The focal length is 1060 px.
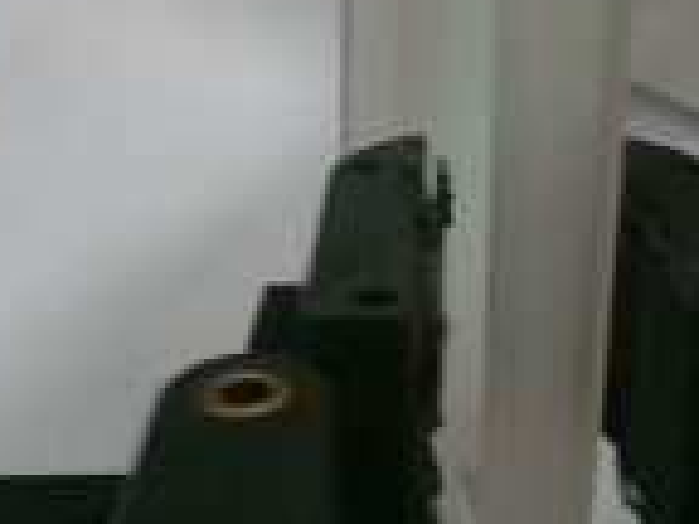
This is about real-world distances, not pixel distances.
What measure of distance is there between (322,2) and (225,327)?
0.455 feet

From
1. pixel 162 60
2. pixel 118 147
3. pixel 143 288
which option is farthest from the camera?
pixel 162 60

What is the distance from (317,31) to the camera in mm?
340

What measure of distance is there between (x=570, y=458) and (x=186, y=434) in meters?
0.03

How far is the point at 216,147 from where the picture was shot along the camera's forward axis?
303 millimetres

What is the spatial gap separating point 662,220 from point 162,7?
289 millimetres

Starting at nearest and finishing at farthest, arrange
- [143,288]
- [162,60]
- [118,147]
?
[143,288]
[118,147]
[162,60]

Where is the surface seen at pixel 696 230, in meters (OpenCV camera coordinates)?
(0.029, -0.003, 0.085)

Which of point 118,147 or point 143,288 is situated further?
point 118,147

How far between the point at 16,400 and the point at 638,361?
190 millimetres

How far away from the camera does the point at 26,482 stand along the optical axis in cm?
22.3

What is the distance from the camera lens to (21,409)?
24.5cm

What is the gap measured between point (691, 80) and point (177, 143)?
149 mm

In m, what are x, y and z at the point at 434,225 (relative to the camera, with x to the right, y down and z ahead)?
(0.008, -0.003, 0.096)

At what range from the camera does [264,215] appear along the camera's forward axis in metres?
0.28

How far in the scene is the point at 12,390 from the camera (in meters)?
0.25

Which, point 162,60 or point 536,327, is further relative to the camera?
point 162,60

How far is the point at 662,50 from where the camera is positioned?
0.966 ft

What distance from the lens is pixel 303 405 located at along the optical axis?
2.87 inches

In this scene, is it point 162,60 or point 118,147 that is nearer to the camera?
point 118,147

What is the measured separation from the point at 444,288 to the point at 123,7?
28.9 centimetres

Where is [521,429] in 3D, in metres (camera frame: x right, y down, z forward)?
(0.012, 0.012, 0.075)

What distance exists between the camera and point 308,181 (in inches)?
11.53
